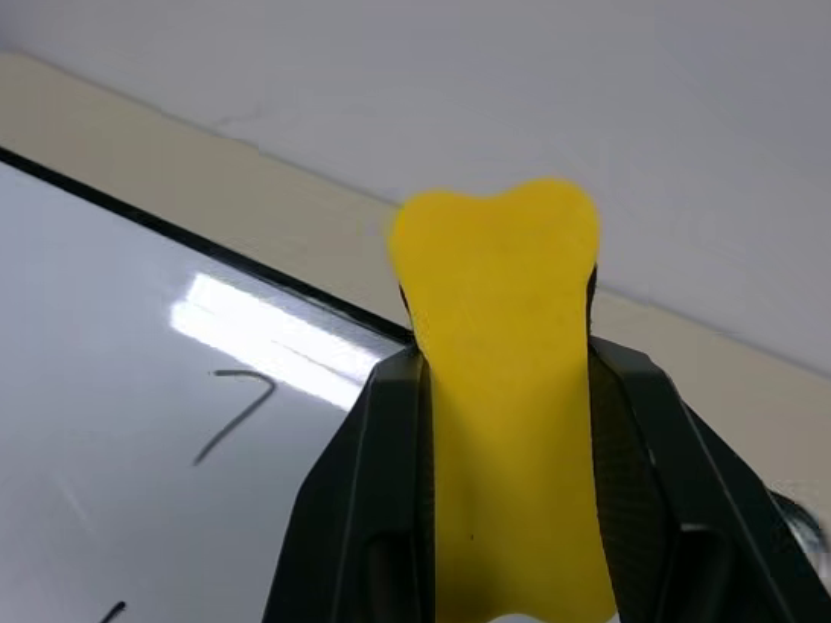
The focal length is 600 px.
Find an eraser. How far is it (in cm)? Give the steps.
Position in the image: (509, 415)
Edge pixels: (492, 195), (510, 615)
Apparent size = sqrt((510 - 492)**2 + (615 - 195)**2) = 420 px
Real size ~ 6.6 cm
Depth = focal length * real size / apparent size = 600 * 6.6 / 420 = 9.4 cm
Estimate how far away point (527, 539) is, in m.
0.090
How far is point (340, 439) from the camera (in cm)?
7.3
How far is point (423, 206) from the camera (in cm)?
10.1
